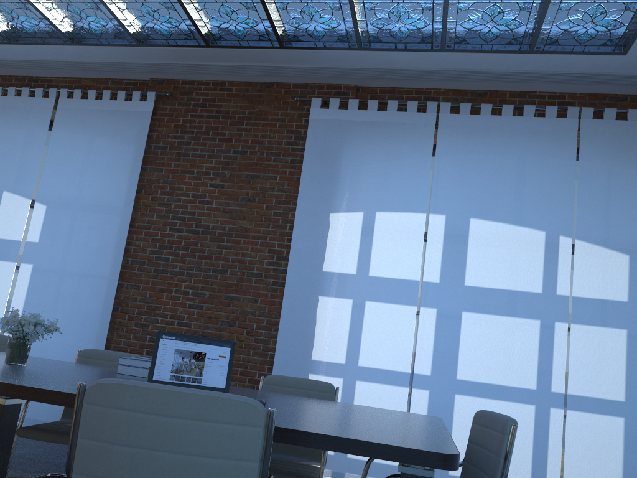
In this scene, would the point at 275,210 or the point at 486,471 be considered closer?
the point at 486,471

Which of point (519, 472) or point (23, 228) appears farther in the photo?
point (23, 228)

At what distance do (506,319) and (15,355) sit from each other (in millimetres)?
3952

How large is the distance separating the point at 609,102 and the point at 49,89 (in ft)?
20.1

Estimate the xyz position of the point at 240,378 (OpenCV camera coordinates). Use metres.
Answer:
(-0.77, 1.17, 5.47)

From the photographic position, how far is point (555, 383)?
4.87 m

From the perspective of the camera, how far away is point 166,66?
6.06 meters

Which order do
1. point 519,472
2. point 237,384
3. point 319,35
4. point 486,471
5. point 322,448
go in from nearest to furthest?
point 322,448
point 486,471
point 519,472
point 319,35
point 237,384

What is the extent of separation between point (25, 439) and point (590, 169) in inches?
229

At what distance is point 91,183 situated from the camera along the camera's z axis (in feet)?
20.2

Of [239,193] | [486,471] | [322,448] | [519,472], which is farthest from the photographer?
[239,193]

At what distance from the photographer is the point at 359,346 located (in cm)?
525

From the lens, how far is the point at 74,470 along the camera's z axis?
151cm

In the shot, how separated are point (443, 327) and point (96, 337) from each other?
11.6ft

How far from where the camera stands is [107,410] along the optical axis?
4.92 feet

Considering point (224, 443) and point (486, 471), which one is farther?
point (486, 471)

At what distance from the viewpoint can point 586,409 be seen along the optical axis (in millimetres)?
4787

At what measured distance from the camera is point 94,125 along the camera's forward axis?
248 inches

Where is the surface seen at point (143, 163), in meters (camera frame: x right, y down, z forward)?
(-1.96, -1.09, 6.17)

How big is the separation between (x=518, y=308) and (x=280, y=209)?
253 centimetres

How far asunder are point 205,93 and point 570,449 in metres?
5.13

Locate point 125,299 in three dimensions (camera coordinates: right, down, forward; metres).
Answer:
(-2.05, 0.40, 5.87)

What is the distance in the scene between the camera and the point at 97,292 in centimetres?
586
